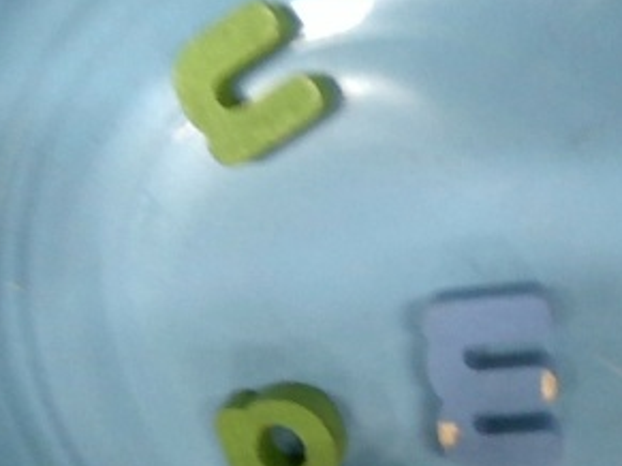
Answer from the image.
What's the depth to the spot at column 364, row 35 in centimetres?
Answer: 15.2 centimetres
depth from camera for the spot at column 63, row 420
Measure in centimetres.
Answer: 18.5 centimetres
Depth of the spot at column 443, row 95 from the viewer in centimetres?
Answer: 15.1 centimetres
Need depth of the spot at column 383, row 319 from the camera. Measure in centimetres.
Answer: 16.4 centimetres
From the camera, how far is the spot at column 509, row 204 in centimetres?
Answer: 15.3 centimetres
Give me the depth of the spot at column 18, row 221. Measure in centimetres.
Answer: 17.4 centimetres
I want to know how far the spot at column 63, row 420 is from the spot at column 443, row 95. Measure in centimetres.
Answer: 10.7 centimetres
